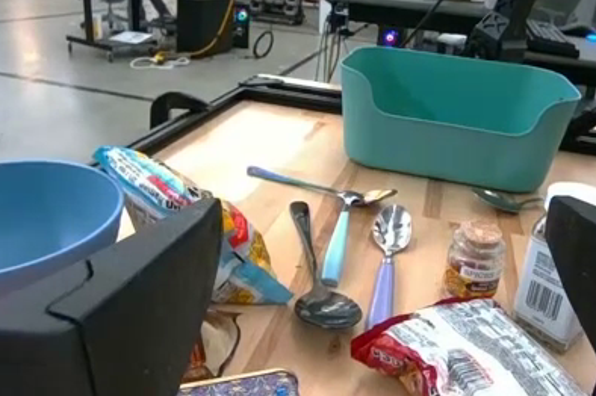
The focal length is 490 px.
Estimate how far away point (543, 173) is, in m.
0.521
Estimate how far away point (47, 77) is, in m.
3.762
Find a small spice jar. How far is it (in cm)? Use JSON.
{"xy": [477, 253], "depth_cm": 35.9}
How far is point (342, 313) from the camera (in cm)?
31.6
